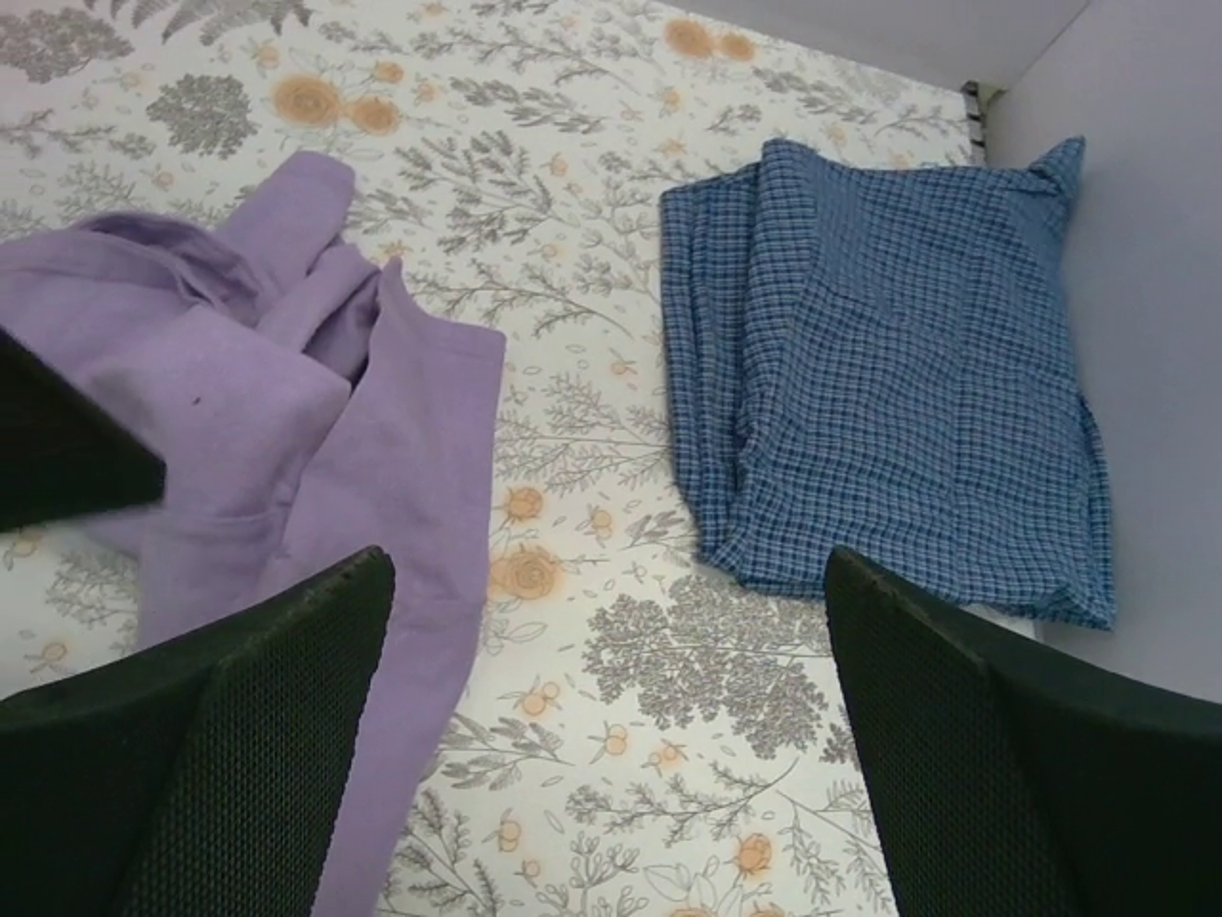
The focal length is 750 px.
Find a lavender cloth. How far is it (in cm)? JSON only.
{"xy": [222, 342], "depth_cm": 31.2}
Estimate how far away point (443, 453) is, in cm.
40.3
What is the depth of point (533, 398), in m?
0.439
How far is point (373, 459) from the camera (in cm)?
34.7
